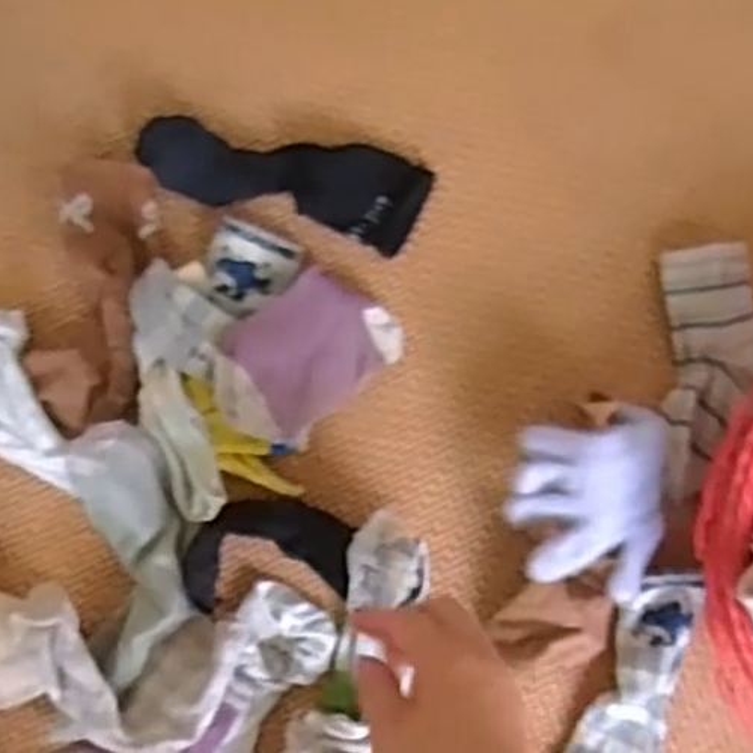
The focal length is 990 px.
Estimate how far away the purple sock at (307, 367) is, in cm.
61.8
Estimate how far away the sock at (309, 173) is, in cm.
64.0
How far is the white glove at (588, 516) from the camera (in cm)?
59.7
